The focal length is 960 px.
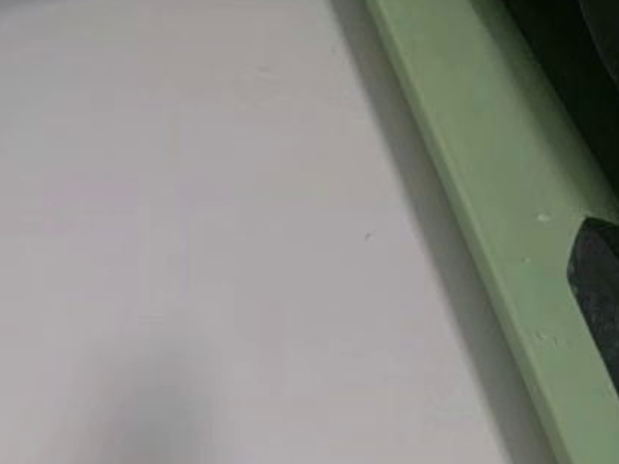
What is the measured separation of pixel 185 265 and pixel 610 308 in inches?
5.90

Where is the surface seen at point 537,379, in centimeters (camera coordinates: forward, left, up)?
(23.6, -5.2, -3.5)

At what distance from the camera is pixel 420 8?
29.7 cm

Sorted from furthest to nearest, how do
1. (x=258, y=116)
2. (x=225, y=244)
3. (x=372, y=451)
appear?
(x=258, y=116) → (x=225, y=244) → (x=372, y=451)

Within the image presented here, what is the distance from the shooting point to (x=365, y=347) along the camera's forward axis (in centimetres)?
24.7

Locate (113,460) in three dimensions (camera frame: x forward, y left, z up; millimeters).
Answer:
(226, 47, -55)

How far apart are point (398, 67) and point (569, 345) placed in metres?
0.089

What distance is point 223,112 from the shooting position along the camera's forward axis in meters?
0.277

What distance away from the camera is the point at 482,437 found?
23.9 centimetres

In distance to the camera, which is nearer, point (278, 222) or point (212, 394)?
point (212, 394)

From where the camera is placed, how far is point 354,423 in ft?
0.777

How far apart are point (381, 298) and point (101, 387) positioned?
0.075 metres

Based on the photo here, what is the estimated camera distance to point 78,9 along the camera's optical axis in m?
0.291

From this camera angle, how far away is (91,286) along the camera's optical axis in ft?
0.811

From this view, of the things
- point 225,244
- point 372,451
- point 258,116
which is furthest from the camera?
point 258,116

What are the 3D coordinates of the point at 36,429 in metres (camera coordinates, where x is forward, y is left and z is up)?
(0.227, 0.067, -0.049)

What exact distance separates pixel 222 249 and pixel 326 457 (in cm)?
6.1

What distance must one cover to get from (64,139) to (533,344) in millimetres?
136

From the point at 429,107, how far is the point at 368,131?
1.8 centimetres

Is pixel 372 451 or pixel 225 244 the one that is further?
pixel 225 244

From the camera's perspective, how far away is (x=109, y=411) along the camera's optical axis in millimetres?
231

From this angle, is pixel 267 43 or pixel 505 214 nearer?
pixel 505 214

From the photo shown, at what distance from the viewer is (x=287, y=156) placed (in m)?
0.272
